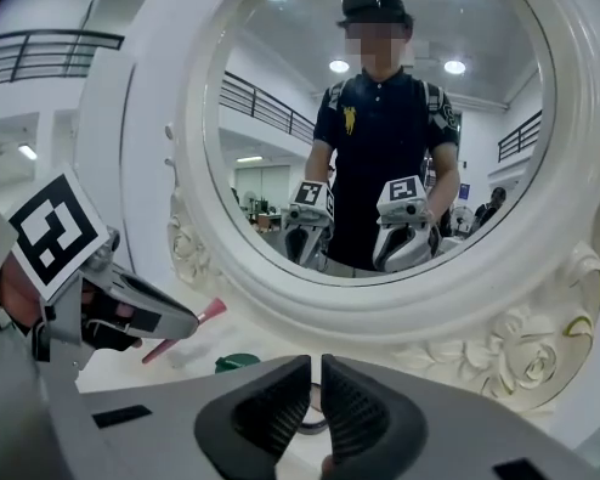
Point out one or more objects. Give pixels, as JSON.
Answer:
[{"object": "green jar", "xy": [237, 363]}]

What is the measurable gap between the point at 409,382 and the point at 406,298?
85 mm

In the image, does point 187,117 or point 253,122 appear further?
point 253,122

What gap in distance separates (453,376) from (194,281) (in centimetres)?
42.6

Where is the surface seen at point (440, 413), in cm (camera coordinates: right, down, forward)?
(4.4, 5.4, 3.3)

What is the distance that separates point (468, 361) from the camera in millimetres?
107

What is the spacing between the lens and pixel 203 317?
187 millimetres

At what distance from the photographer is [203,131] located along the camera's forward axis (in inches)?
11.02

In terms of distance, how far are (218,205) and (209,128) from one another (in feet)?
0.482

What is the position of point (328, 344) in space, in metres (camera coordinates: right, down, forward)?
(0.033, 0.124, 0.194)

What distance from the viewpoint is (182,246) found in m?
0.306

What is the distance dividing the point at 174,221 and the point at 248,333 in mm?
263

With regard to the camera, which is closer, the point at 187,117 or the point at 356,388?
the point at 356,388

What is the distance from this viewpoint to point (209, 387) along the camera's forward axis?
0.057 meters

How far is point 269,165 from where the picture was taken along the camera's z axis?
16.557 ft

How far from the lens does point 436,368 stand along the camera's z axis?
125 mm

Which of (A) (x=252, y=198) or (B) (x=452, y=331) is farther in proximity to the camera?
(A) (x=252, y=198)

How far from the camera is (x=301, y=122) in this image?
4.704 meters
